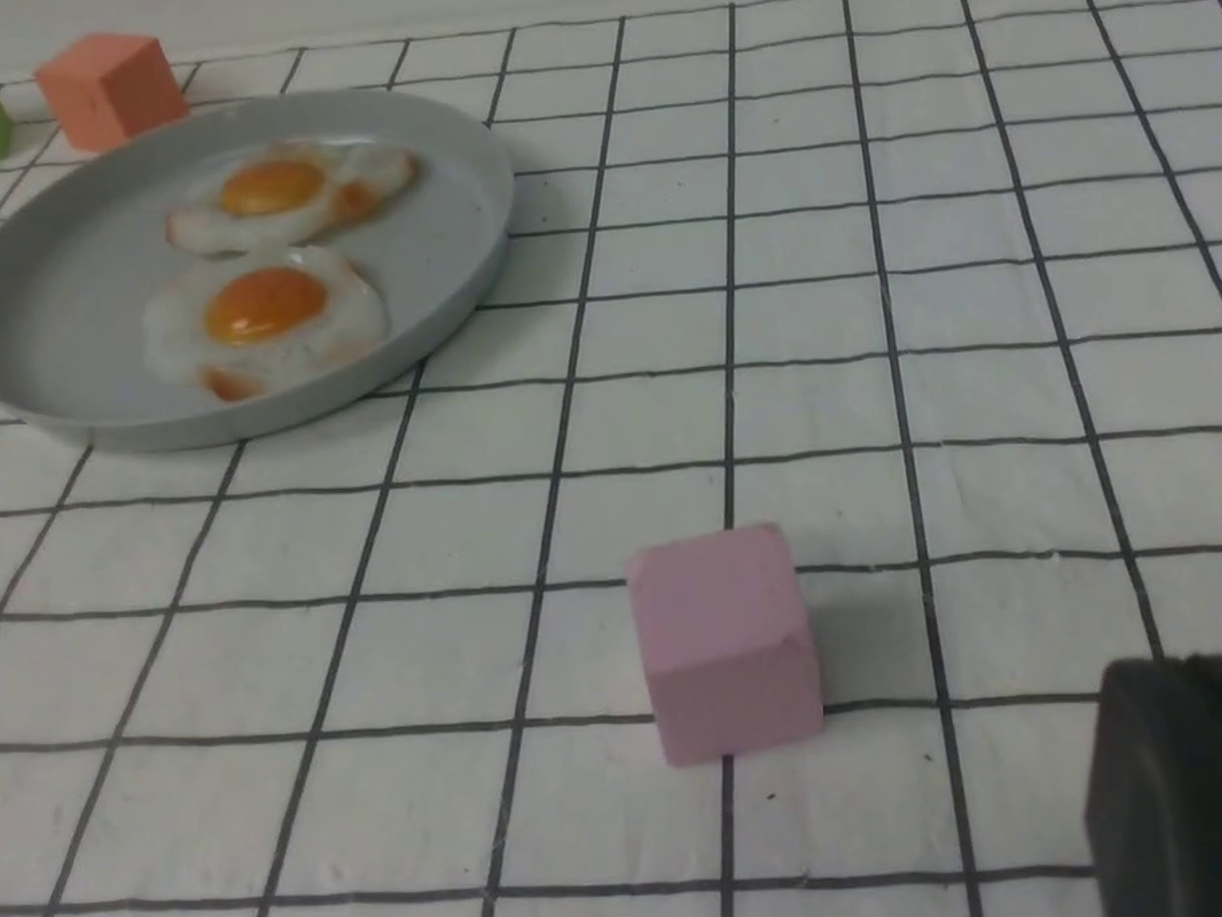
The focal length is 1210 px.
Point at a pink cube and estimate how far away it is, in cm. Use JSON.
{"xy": [726, 644], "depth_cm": 24.1}
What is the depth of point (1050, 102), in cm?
43.6
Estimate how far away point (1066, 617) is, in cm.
27.8
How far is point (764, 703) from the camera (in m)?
0.251
